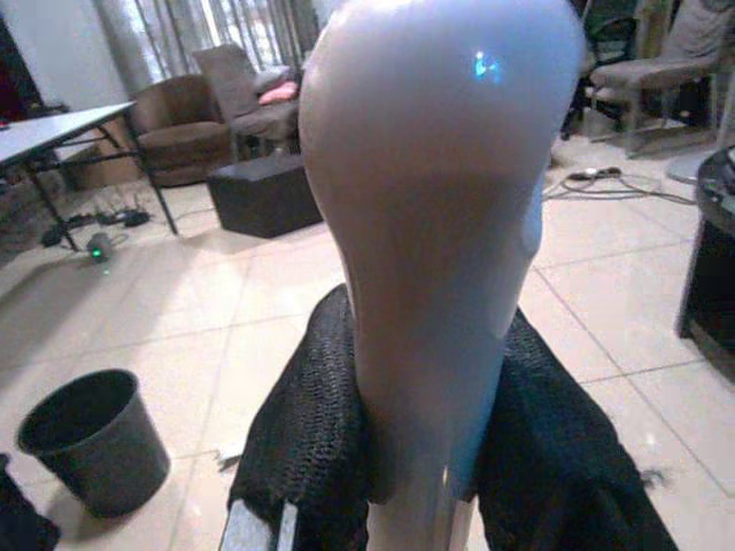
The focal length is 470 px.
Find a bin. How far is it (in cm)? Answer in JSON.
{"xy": [93, 441], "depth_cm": 87.0}
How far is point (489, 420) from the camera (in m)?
0.066
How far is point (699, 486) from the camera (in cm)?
85.9
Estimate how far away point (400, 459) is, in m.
0.065
